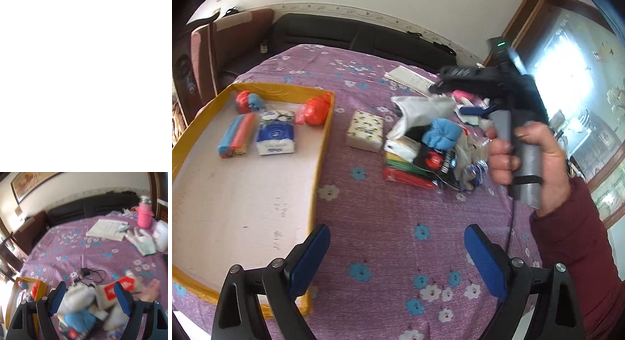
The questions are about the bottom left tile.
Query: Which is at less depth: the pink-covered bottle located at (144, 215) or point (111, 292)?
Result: point (111, 292)
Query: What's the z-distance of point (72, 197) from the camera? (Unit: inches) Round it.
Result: 49 in
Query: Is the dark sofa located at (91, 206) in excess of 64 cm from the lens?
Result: yes
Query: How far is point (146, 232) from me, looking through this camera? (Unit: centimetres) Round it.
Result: 30 cm
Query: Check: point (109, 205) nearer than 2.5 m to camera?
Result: yes
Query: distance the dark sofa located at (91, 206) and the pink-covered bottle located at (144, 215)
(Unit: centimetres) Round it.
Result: 109 cm
